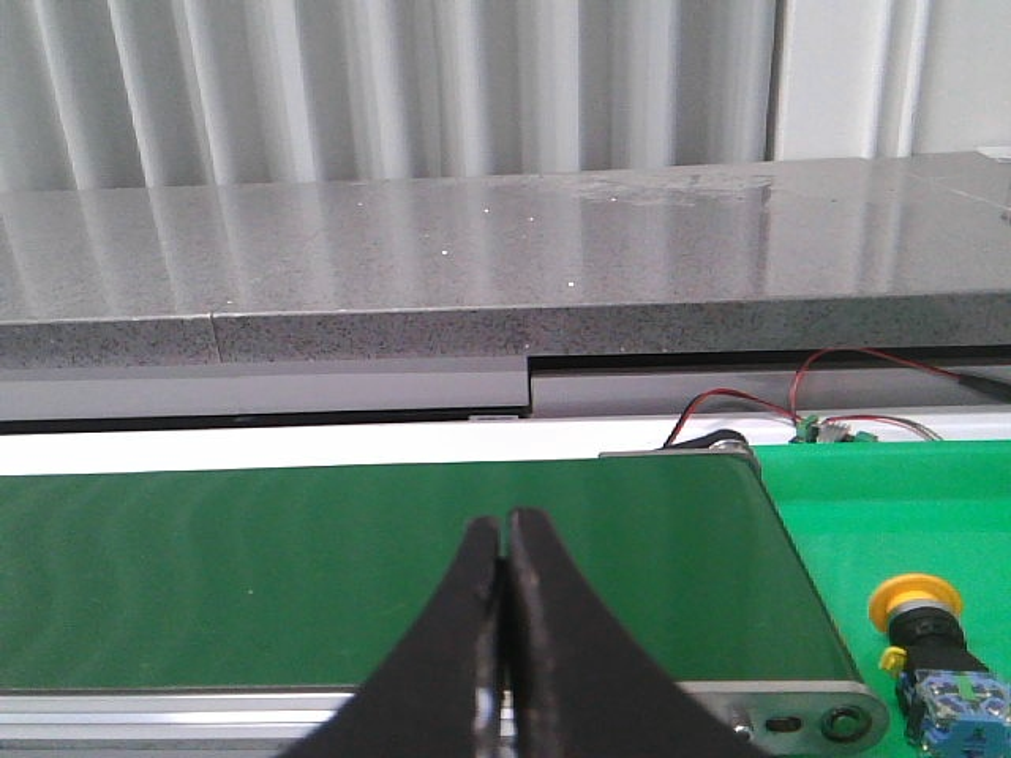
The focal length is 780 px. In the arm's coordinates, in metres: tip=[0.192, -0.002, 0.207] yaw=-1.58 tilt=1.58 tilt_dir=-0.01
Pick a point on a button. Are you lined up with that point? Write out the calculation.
Button: pixel (932, 648)
Spot straight below the gripper: below the picture
Offset right in the picture ≈ 0.162 m
Offset up in the picture ≈ 0.163 m
Picture right, in the arm's axes = (cos(yaw), sin(yaw)) = (cos(-1.58), sin(-1.58)) = (-0.009, -1.000)
Picture up, in the arm's axes = (-sin(yaw), cos(yaw)) = (1.000, -0.009)
Move = offset right · picture right + offset up · picture up = 0.162 · (-0.009, -1.000) + 0.163 · (1.000, -0.009) = (0.162, -0.163) m
New position = tip + move = (0.192, -0.002) + (0.162, -0.163) = (0.354, -0.165) m
Distance to move = √(0.162² + (-0.163)²) = 0.230 m
Lined up (within 0.02 m)? 0.230 ≥ 0.02, so no
